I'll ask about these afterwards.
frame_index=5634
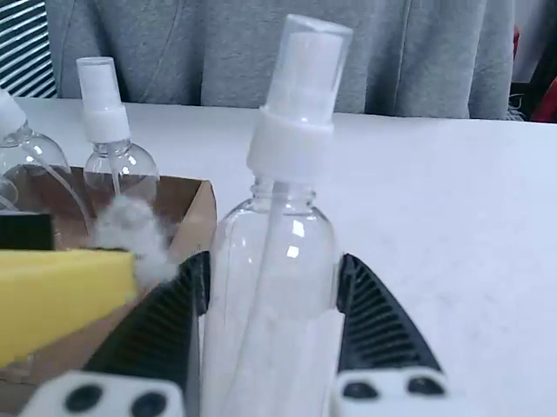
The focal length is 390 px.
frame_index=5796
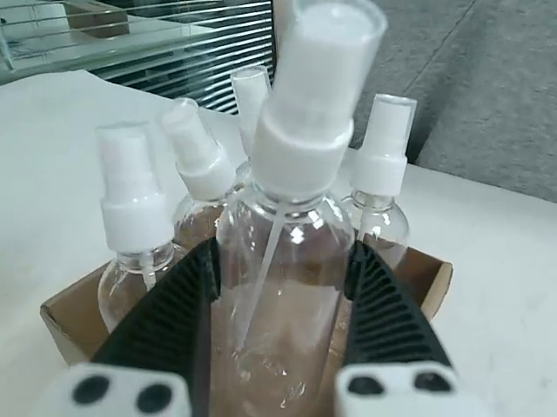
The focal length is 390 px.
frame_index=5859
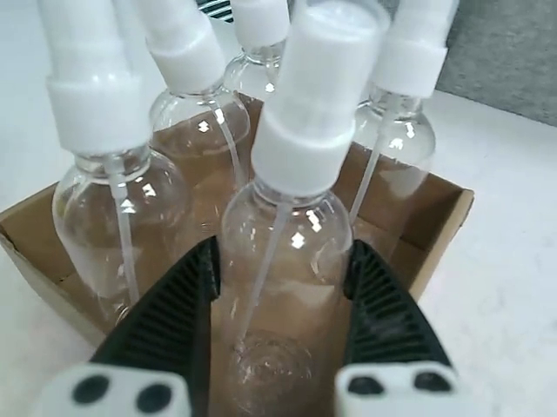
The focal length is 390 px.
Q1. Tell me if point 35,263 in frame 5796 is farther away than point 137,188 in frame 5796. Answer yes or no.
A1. yes

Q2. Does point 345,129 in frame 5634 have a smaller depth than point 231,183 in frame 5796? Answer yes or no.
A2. no

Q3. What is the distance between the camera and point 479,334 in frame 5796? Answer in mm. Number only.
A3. 247

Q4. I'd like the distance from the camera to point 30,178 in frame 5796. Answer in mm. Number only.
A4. 384

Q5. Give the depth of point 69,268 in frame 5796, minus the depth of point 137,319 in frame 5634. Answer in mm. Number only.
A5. 190

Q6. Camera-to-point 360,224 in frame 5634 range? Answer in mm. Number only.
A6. 326

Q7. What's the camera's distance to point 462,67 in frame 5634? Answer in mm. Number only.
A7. 396

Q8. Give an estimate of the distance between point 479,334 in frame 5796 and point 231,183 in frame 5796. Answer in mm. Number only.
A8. 185

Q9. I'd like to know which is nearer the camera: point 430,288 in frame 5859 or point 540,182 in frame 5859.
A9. point 430,288 in frame 5859

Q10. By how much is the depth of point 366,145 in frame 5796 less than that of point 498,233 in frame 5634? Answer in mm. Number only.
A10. 157

